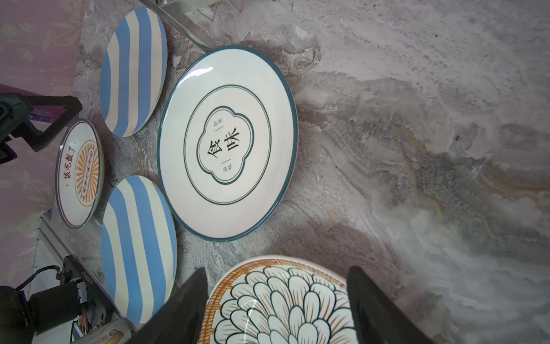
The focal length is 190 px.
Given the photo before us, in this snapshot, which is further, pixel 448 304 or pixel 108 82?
pixel 108 82

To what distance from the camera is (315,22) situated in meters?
0.19

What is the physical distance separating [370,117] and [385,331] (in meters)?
0.14

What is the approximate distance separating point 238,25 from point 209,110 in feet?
0.34

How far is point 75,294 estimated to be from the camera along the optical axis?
1.151 feet

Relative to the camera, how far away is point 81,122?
380 millimetres

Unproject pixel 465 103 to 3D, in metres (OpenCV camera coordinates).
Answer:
(0.135, -0.043, 0.138)

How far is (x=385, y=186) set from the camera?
15.8 centimetres

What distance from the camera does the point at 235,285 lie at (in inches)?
7.40

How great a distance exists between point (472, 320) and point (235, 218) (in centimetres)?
20.2

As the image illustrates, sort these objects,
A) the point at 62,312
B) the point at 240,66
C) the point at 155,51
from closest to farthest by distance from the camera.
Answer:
the point at 240,66
the point at 155,51
the point at 62,312

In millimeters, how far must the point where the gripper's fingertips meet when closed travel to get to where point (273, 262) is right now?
73

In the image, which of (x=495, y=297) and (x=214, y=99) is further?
(x=214, y=99)

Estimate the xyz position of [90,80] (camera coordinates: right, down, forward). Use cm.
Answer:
(-40.6, -17.8, 42.1)

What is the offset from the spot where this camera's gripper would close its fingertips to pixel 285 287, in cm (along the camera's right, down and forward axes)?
(0.9, 5.6, 8.9)

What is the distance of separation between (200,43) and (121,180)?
0.28 meters

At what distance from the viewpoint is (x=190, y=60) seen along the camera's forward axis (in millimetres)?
278

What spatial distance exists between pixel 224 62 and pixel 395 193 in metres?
0.21

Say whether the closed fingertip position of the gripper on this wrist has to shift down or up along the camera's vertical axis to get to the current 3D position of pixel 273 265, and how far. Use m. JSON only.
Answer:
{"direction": "down", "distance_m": 0.029}

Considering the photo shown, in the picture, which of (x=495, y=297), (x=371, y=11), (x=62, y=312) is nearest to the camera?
(x=495, y=297)

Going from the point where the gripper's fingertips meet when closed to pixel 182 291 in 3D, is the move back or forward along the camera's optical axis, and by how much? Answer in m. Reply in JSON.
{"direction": "back", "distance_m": 0.019}

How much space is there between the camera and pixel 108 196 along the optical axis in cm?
36.1

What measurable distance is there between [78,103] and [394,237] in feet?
1.28

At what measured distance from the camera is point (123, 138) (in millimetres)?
348

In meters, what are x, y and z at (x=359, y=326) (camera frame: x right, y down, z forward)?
(0.035, 0.063, 0.082)

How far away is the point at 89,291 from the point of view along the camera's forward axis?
0.36m

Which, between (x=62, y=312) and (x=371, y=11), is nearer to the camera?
(x=371, y=11)
